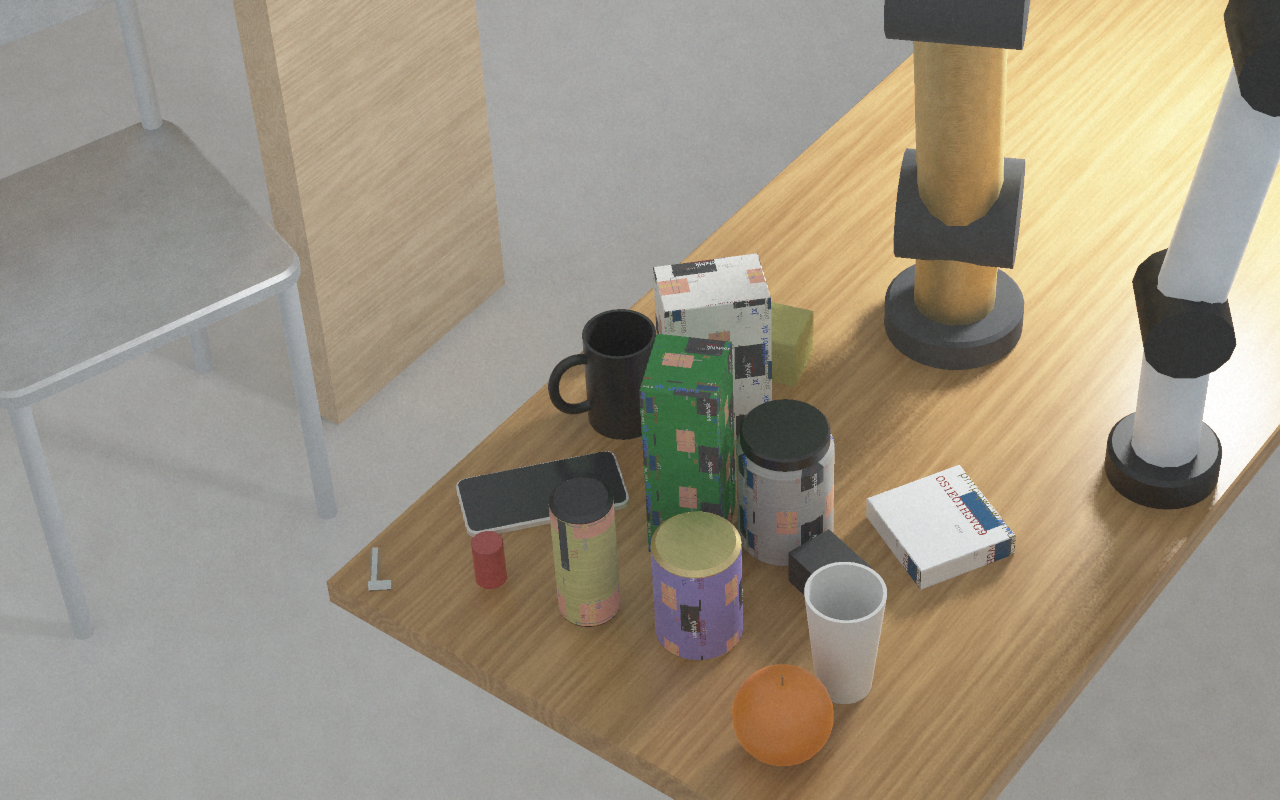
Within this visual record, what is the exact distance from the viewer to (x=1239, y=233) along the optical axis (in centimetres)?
201.5

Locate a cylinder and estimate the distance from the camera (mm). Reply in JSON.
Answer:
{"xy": [489, 559], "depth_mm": 2145}

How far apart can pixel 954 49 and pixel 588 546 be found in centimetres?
49.8

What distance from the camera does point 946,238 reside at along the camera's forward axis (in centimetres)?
225.7

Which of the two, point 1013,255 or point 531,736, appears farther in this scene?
point 531,736

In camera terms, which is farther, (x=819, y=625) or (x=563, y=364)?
(x=563, y=364)

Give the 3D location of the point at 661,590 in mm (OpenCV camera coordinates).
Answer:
(18, 156, 2059)

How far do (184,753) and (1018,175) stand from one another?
5.025ft

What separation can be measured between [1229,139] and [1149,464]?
13.87 inches

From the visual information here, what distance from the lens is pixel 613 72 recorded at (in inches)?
170.02

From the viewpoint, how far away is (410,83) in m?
3.511

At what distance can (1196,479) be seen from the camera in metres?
2.185

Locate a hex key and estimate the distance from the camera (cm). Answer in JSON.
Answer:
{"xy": [375, 573], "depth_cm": 217.9}

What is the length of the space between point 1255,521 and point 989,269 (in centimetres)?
132.7

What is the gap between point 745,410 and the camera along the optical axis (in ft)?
7.439

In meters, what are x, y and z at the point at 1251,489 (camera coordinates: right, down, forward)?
(0.858, 0.126, 3.534)

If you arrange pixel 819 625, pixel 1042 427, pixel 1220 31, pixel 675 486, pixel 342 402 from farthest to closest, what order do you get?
1. pixel 342 402
2. pixel 1220 31
3. pixel 1042 427
4. pixel 675 486
5. pixel 819 625

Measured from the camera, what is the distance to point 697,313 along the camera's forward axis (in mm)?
2179

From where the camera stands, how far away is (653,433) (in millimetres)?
2093
